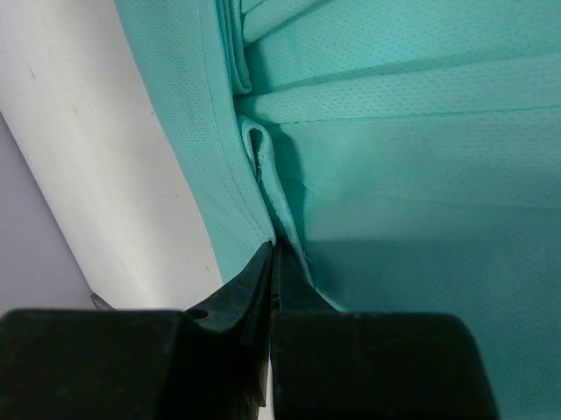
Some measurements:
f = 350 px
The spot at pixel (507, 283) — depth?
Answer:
~9.4 centimeters
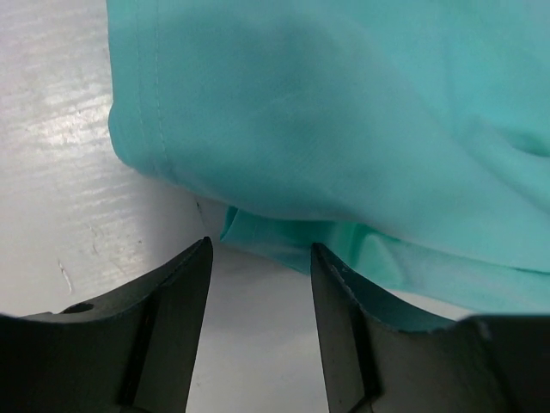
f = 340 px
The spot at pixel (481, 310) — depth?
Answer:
~18.7 centimeters
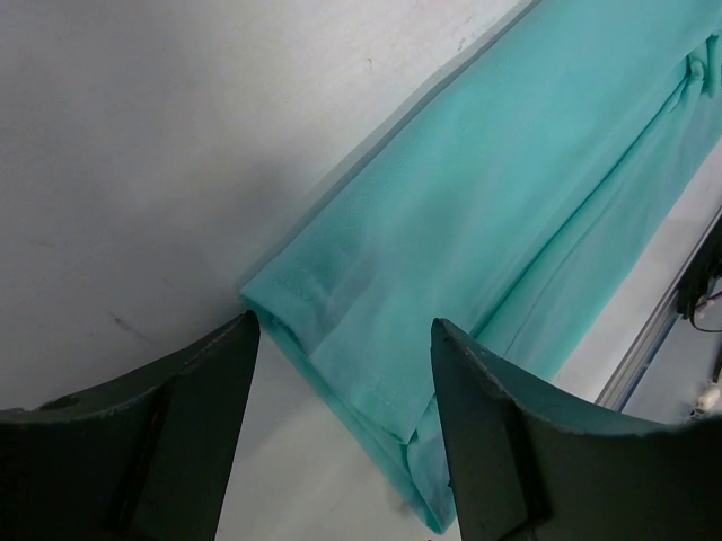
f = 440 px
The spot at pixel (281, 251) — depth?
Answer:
~15.0 centimeters
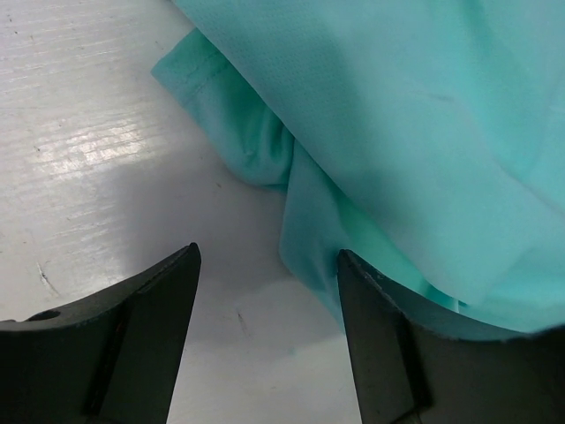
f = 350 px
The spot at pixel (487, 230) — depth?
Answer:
~14.6 centimeters
